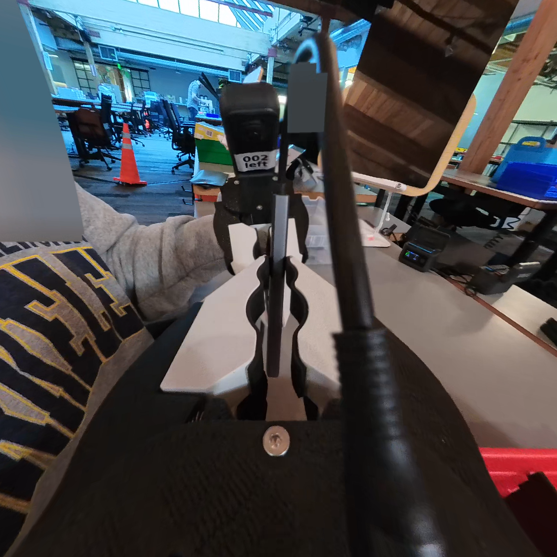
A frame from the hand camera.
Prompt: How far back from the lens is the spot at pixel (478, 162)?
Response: about 7.9 feet

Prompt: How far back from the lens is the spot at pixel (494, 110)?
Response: about 7.3 feet

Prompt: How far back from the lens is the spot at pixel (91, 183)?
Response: about 10.1 feet

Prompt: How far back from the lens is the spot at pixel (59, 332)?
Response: about 0.7 feet

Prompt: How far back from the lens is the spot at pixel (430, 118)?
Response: about 1.8 feet

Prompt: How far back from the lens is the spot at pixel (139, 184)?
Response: about 10.7 feet

